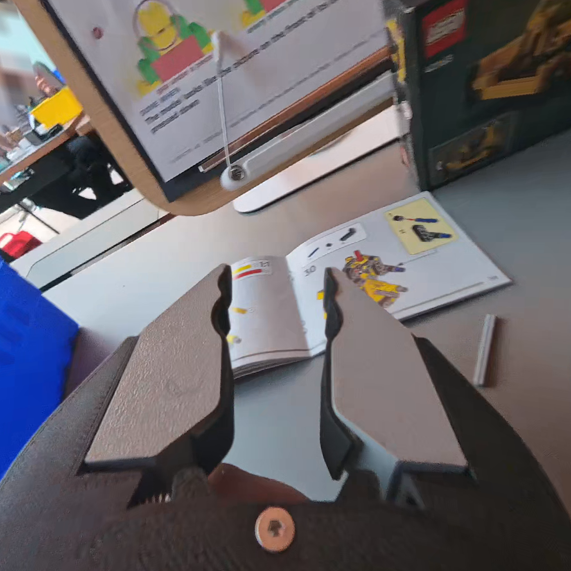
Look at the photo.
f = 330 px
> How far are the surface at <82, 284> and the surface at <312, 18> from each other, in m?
0.374
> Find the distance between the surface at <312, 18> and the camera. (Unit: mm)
237
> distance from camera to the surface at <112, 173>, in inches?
93.9
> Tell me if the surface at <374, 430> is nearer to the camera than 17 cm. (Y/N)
Y
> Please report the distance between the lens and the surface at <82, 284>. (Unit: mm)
411
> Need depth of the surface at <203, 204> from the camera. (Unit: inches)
10.5
